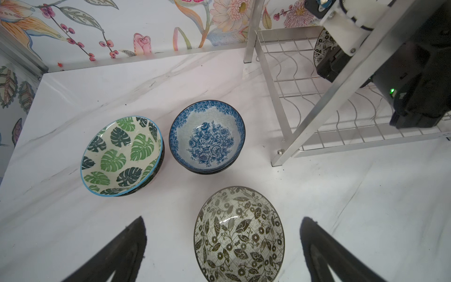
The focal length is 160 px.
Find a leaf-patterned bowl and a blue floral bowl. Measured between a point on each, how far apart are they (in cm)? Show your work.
Leaf-patterned bowl: pixel (238, 230), depth ≈ 23.4 cm
Blue floral bowl: pixel (207, 133), depth ≈ 29.0 cm
Difference in the image plane ≈ 14.5 cm
Depth difference = 29.0 - 23.4 = 5.6 cm
Straight-line distance = sqrt(difference in the image plane^2 + depth difference^2) = sqrt(14.5^2 + 5.6^2) = 15.5 cm
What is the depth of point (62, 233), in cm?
24.9
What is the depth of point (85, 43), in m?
0.393
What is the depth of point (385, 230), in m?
0.258
